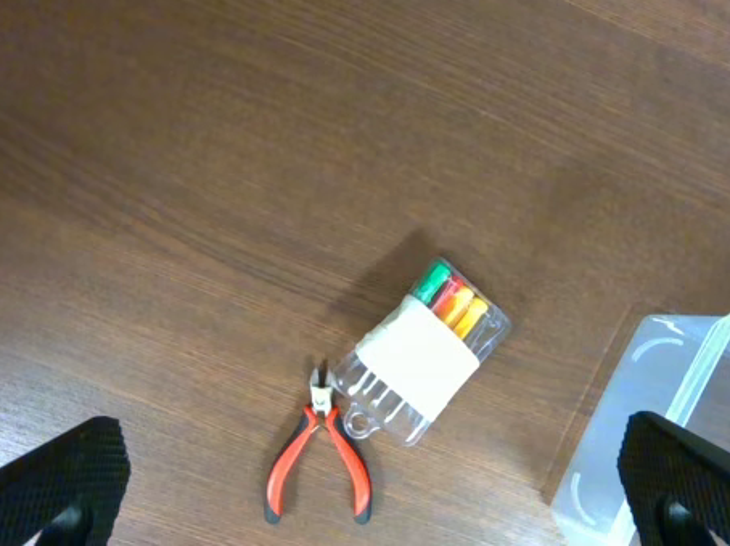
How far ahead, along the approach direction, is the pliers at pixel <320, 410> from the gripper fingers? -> 0.201 meters in the pointing direction.
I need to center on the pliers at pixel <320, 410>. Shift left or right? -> That's left.
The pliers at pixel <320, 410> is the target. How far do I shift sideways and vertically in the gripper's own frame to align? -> Shift 0.039 meters to the left and 0.176 meters down.
